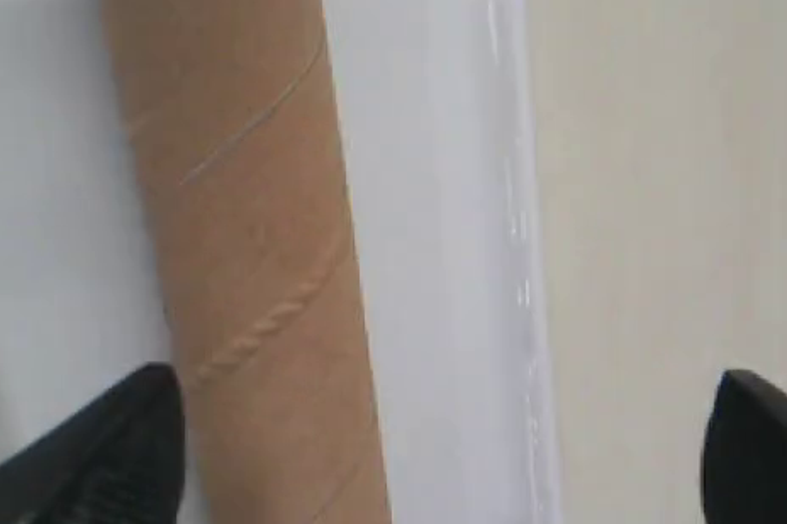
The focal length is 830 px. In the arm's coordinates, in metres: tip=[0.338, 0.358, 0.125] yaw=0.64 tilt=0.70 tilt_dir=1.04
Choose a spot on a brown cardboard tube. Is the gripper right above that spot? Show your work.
Brown cardboard tube: at (243, 207)
Where the gripper would land: (208, 308)
Error right in the image ≈ 0.006 m
Error up in the image ≈ 0.023 m
Image right, in the arm's axes = (cos(yaw), sin(yaw)) = (cos(0.64), sin(0.64)) = (0.802, 0.597)
Image up, in the arm's axes = (-sin(yaw), cos(yaw)) = (-0.597, 0.802)
Move = error right × image right + error up × image up = 0.006 × (0.802, 0.597) + 0.023 × (-0.597, 0.802) = (-0.009, 0.022) m
Goal = tip + move = (0.338, 0.358) + (-0.009, 0.022) = (0.329, 0.380) m
Distance to move = √((-0.009)² + 0.022²) = 0.024 m
Lined up (within 0.02 m)? 0.024 ≥ 0.02, so no
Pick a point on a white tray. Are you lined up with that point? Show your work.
White tray: at (446, 172)
Where the gripper would land: (208, 308)
Error right in the image ≈ 0.100 m
Error up in the image ≈ 0.027 m
Image right, in the arm's axes = (cos(yaw), sin(yaw)) = (cos(0.64), sin(0.64)) = (0.802, 0.597)
Image up, in the arm's axes = (-sin(yaw), cos(yaw)) = (-0.597, 0.802)
Move = error right × image right + error up × image up = 0.100 × (0.802, 0.597) + 0.027 × (-0.597, 0.802) = (0.064, 0.081) m
Goal = tip + move = (0.338, 0.358) + (0.064, 0.081) = (0.402, 0.439) m
Distance to move = √(0.064² + 0.081²) = 0.103 m
Lined up (within 0.02 m)? 0.103 ≥ 0.02, so no
